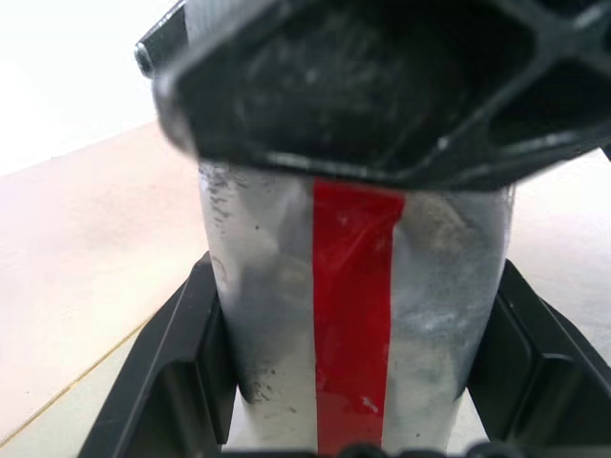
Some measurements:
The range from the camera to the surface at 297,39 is 5.4 cm.
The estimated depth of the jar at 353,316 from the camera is 5.8 cm.
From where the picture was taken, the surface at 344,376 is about 6.3 cm away.
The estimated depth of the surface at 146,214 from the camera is 38.2 cm.
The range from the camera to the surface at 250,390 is 7.0 cm.
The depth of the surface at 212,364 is 6.1 cm.
